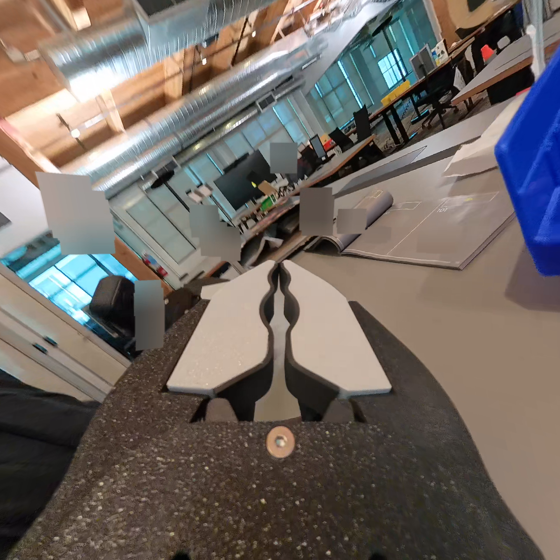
Compute the depth of the spot at pixel x=381, y=356 in camera coordinates.
About 2.9 inches.

Which of the spot at pixel x=502, y=385 or the spot at pixel x=515, y=50 is the shorter distance from the camera?
The spot at pixel x=502, y=385.

please estimate depth for the spot at pixel x=459, y=309
About 7.1 inches.

How far away from the viewer does the spot at pixel x=59, y=64 sit?
About 74.5 inches.

